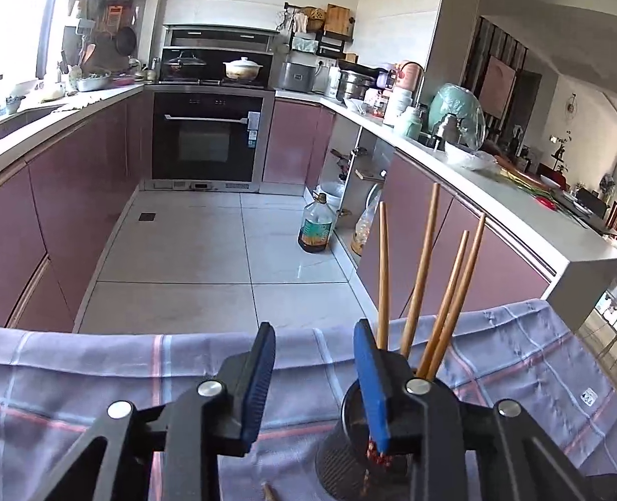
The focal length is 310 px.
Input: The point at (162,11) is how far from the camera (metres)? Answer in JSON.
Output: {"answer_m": 1.71}
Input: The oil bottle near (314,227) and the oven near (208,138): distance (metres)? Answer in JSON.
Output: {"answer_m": 1.02}
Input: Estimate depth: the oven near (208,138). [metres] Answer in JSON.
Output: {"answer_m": 1.98}
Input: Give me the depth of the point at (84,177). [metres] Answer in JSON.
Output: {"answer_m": 1.03}
